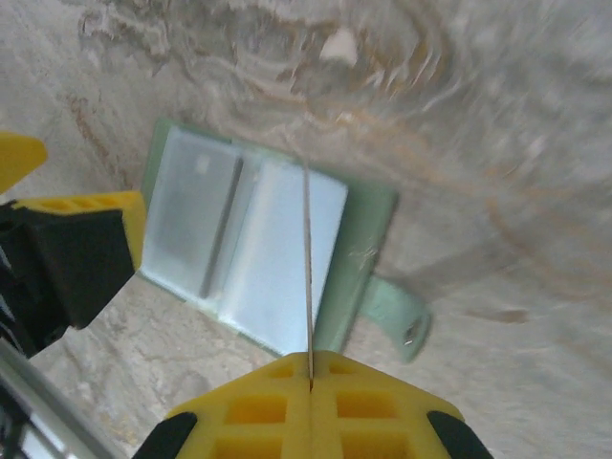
Roughly how far is the card holder located at 239,239 from the spot at pixel 531,21 in the actual scene? Round it.
Close to 17 centimetres.
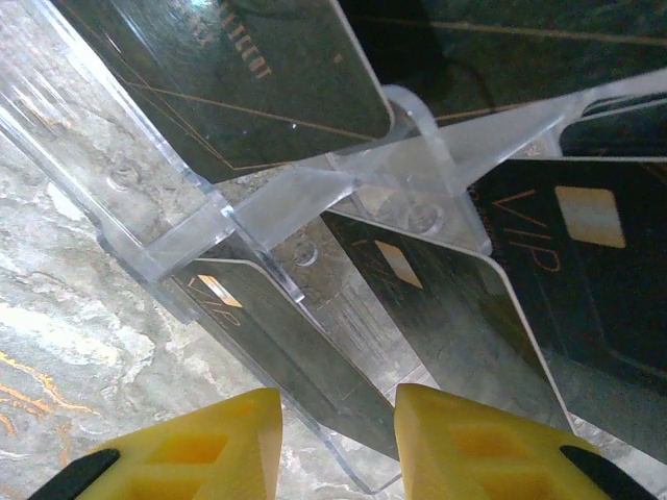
Roughly how far is the spot at pixel 390,381 from the spot at pixel 210,186 in the actual scene? Round it.
Close to 10 centimetres.
